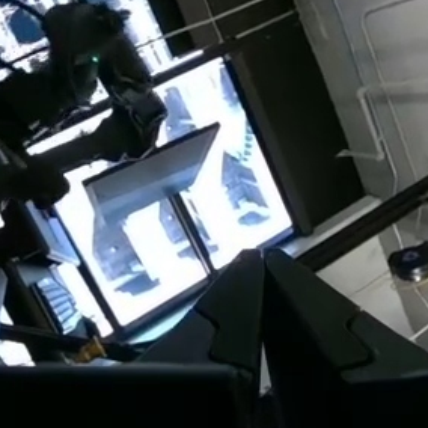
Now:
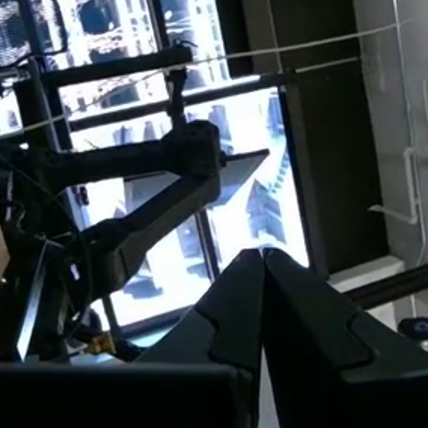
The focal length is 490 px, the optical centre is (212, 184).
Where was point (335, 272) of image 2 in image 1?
[318, 223]
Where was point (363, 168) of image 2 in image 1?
[323, 117]
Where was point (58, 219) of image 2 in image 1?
[23, 238]
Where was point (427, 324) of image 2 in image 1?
[414, 253]
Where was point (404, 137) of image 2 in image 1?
[355, 79]
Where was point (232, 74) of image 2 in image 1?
[175, 54]
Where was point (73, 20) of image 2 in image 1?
[4, 33]
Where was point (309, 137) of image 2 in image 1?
[264, 100]
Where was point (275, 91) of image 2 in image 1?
[221, 61]
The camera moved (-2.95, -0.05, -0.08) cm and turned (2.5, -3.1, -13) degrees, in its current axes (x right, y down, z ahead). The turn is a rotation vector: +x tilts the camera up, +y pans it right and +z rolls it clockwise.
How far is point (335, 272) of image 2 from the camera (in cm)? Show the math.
Same point in image 1: (318, 223)
Lens distortion: small
Without the rotation = (318, 223) rotated by (-2.5, 3.1, 13) degrees = (332, 271)
Parallax in x = 332 - 335 = -3 px, too small to triangulate
Estimated depth ≈ 386.1 cm
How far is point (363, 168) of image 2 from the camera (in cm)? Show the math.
Same point in image 1: (323, 117)
Lens distortion: small
Without the rotation = (323, 117) rotated by (-2.5, 3.1, 13) degrees = (361, 168)
Parallax in x = 361 - 363 = -2 px, too small to triangulate
Estimated depth ≈ 378.0 cm
